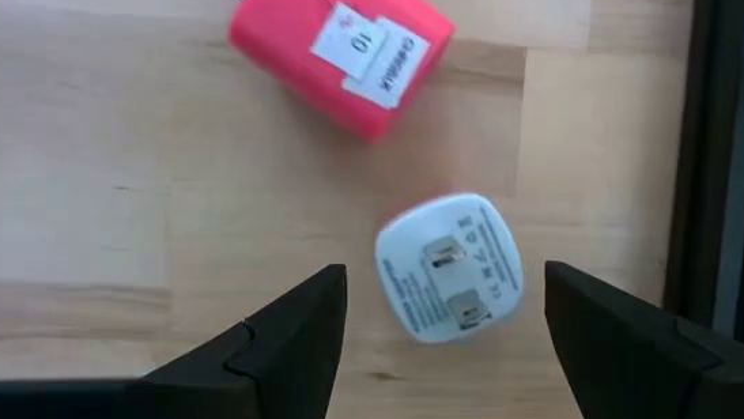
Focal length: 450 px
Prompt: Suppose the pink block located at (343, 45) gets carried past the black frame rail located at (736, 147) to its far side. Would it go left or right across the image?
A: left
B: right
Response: B

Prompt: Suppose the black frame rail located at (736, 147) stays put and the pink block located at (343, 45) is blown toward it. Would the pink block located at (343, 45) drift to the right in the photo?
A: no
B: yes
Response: B

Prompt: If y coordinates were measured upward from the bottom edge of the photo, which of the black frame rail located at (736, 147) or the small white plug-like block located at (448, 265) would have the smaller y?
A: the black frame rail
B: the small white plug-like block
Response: B

